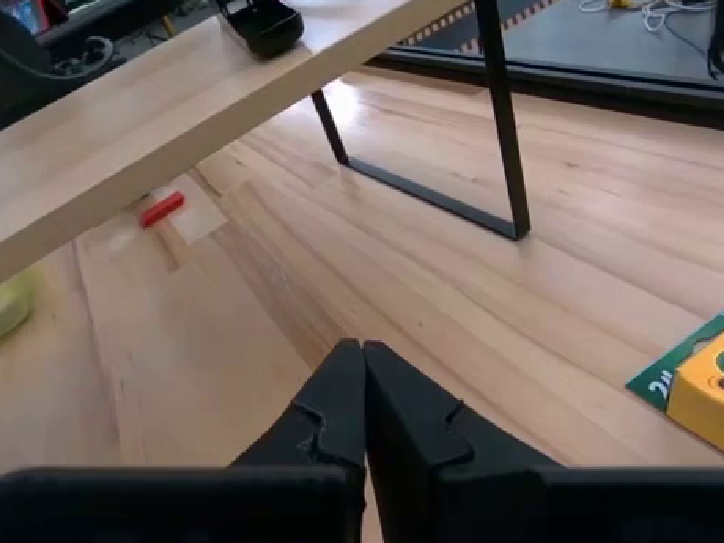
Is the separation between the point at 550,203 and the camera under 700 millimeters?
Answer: Yes.
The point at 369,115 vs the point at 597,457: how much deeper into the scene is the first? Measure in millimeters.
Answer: 303
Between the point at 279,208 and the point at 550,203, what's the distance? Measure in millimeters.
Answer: 198
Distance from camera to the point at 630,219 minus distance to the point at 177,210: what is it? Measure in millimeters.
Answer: -179
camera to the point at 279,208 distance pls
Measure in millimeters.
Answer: 400
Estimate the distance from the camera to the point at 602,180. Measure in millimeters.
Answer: 311
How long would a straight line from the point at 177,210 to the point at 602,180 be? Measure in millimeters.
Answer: 343
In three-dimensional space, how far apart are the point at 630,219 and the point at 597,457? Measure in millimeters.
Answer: 141
